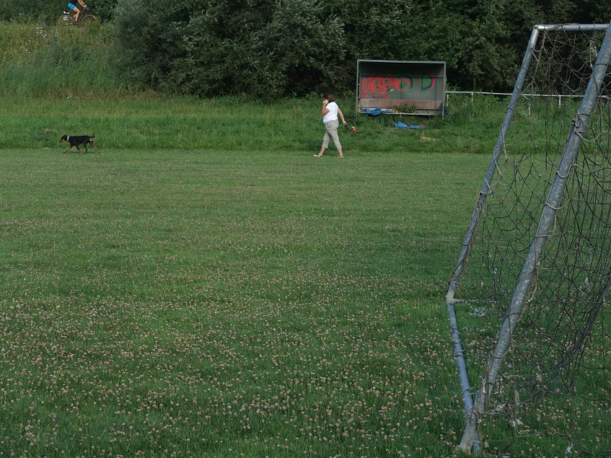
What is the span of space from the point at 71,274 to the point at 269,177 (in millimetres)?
9709

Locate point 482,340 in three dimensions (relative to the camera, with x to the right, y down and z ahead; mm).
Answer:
(1379, 867, 5959)

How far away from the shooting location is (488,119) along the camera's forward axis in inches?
1146

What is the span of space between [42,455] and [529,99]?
504 cm

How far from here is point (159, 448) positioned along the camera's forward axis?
4025 mm

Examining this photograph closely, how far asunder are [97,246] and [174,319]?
3.45 m

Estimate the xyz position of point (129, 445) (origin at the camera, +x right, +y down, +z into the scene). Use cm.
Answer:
(-93, 114, 405)

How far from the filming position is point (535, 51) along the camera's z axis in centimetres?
671

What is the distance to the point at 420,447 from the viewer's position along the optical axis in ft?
13.1

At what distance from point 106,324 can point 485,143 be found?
22068 mm

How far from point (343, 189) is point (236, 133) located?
1230cm

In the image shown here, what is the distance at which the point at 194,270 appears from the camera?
819cm

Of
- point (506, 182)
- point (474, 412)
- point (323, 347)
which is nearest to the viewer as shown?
point (474, 412)

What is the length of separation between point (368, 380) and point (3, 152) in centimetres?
2082

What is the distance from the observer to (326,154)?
24.3m

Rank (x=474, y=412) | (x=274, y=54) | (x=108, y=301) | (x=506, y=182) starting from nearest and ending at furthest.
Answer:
(x=474, y=412)
(x=108, y=301)
(x=506, y=182)
(x=274, y=54)

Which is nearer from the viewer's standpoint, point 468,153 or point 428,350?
point 428,350

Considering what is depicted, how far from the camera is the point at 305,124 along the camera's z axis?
28.2 m

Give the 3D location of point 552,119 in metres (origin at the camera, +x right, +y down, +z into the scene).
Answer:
(2.72, -1.20, 8.39)

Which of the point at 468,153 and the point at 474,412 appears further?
the point at 468,153

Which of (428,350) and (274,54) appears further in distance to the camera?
(274,54)

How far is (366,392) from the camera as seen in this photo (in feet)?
15.7

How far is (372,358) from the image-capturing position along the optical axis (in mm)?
5434
